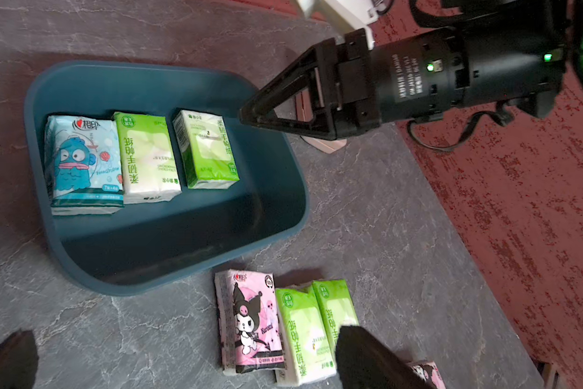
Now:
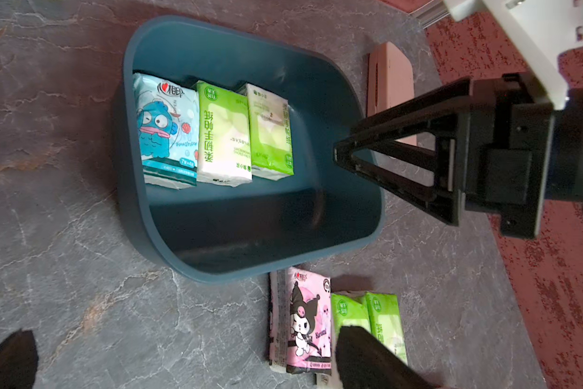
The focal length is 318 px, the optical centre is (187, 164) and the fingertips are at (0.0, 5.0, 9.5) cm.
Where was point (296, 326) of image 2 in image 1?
[240, 325]
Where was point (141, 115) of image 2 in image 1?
[58, 153]
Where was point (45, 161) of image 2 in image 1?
out of view
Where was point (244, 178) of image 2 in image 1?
[174, 191]
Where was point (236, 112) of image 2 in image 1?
[156, 132]
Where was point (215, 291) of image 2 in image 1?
[158, 308]
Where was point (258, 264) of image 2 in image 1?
[183, 268]
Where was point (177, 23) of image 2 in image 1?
[78, 66]
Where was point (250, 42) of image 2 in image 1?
[160, 71]
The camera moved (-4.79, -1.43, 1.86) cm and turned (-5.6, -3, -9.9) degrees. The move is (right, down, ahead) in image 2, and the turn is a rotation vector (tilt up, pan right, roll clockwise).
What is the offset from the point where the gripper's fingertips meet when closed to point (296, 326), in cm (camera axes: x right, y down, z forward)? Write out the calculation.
Same point in image 1: (240, 325)
Lens distortion: small
With the camera's turn undone = (240, 325) rotated by (5.6, 3, 9.9) degrees = (230, 297)
Disparity in x = 230 - 296 = -66 px
Pixels from centre = 230 - 187 = 43 px
Depth = (focal length * move right - pixels from centre * move ahead) / disparity = (318 * (-4.79) - 43 * 1.86) / (-66) = (-1523.22 - 79.98) / (-66) = -1603.2 / (-66) = 24.3 cm
Right of the camera ~ 8.3 cm
Down from the camera ~ 11.5 cm
Offset = (right, down, depth) - fingertips = (8.3, 11.5, 24.3) - (0.0, 5.0, 9.5) = (8.3, 6.5, 14.8) cm
Would closing now pinch that exact spot? no
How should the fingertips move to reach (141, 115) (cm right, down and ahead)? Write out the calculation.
Same point in image 1: (58, 153)
Lens distortion: small
With the camera's turn undone = (58, 153) rotated by (5.6, 3, 9.9) degrees = (82, 102)
Disparity in x = 82 - 141 = -59 px
Pixels from centre = 82 - 187 = -105 px
Depth = (focal length * move right - pixels from centre * move ahead) / disparity = (318 * (-4.79) - (-105) * 1.86) / (-59) = (-1523.22 - (-195.3)) / (-59) = -1327.92 / (-59) = 22.5 cm
Right of the camera ~ -3.3 cm
Down from the camera ~ -3.2 cm
Offset = (right, down, depth) - fingertips = (-3.3, -3.2, 22.5) - (0.0, 5.0, 9.5) = (-3.3, -8.2, 13.0) cm
Would closing now pinch that exact spot? no
